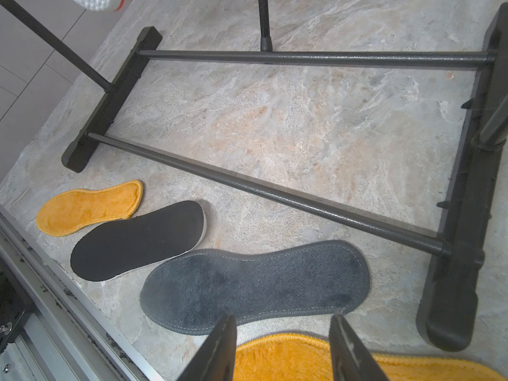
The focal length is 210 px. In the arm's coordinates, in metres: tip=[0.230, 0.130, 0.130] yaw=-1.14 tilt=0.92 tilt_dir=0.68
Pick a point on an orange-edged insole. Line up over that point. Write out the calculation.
Orange-edged insole: at (78, 208)
Going straight down, the gripper lands at: (320, 313)
Gap right in the image ≈ -0.395 m
Gap up in the image ≈ 0.139 m
Image right, in the arm's axes = (cos(yaw), sin(yaw)) = (cos(-1.14), sin(-1.14)) = (0.418, -0.909)
Image up, in the arm's axes = (-sin(yaw), cos(yaw)) = (0.909, 0.418)
Move = gap right · image right + gap up · image up = -0.395 · (0.418, -0.909) + 0.139 · (0.909, 0.418) = (-0.039, 0.417) m
Target = tip + move = (0.230, 0.130) + (-0.039, 0.417) = (0.191, 0.547) m
Length of the move = √((-0.039)² + 0.417²) = 0.419 m
Lined up to begin with (within 0.02 m)? 0.419 ≥ 0.02, so no
